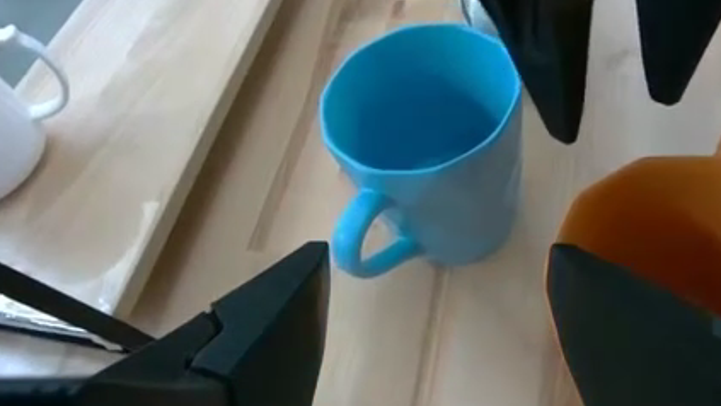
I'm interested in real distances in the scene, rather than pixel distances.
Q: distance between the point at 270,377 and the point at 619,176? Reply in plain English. Measured point to point, the point at 270,377 and the point at 619,176 are 154 millimeters apart.
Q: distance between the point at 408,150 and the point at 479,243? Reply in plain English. Measured point to point, the point at 408,150 and the point at 479,243 are 68 millimeters apart.
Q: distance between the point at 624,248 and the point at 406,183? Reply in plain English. Measured point to point, the point at 624,248 and the point at 406,183 are 85 millimeters apart.
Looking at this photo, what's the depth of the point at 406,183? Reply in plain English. The distance between the lens and the point at 406,183 is 216 millimeters.
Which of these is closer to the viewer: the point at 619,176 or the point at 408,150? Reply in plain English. For the point at 619,176 versus the point at 408,150, closer to the camera is the point at 619,176.
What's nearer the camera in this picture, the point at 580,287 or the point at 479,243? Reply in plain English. Of the point at 580,287 and the point at 479,243, nearest the camera position is the point at 580,287.
